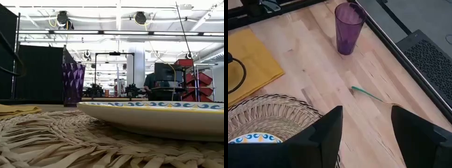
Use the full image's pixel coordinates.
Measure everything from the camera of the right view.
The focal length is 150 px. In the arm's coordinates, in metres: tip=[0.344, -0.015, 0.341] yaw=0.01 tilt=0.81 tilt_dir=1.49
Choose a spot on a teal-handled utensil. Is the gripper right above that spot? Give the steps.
Teal-handled utensil: pixel (367, 93)
Going straight down, the gripper lands at: (344, 145)
Gap right in the image ≈ 0.072 m
Gap up in the image ≈ 0.159 m
Image right, in the arm's axes = (cos(yaw), sin(yaw)) = (cos(0.01), sin(0.01)) = (1.000, 0.010)
Image up, in the arm's axes = (-sin(yaw), cos(yaw)) = (-0.010, 1.000)
Move = gap right · image right + gap up · image up = 0.072 · (1.000, 0.010) + 0.159 · (-0.010, 1.000) = (0.070, 0.160) m
Target = tip + move = (0.344, -0.015) + (0.070, 0.160) = (0.414, 0.145) m
Distance to move = √(0.070² + 0.160²) = 0.175 m
Lined up (within 0.02 m)? 0.175 ≥ 0.02, so no
